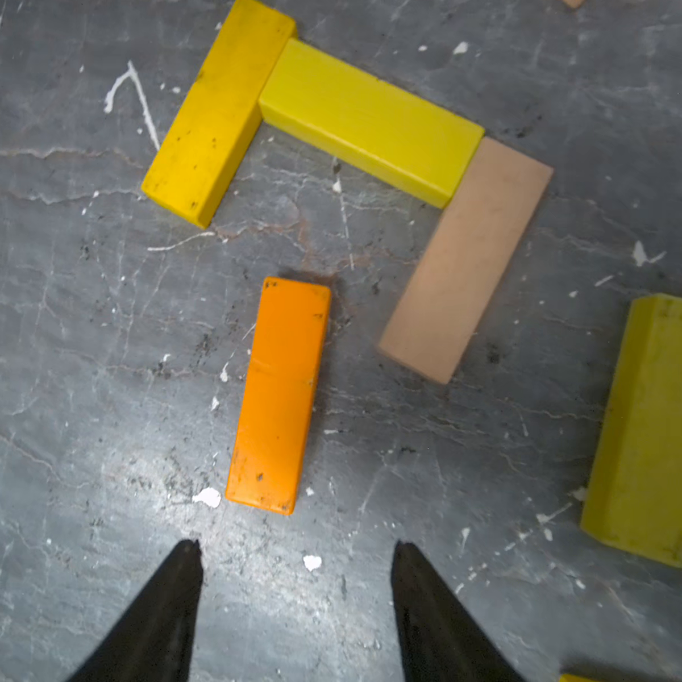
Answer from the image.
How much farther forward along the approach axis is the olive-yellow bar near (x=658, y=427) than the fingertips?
2.0 inches.

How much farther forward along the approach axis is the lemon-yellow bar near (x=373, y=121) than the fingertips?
4.5 inches.

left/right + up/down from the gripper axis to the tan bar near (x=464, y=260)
2.4 inches right, 1.9 inches up.

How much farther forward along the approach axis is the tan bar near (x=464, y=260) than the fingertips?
3.3 inches.

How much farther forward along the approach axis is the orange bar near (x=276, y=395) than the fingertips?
2.6 inches.

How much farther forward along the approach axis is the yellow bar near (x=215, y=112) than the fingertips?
4.8 inches.

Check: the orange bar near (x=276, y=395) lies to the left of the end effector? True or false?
True.

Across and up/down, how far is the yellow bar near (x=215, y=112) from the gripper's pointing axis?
1.5 inches left, 3.8 inches up.

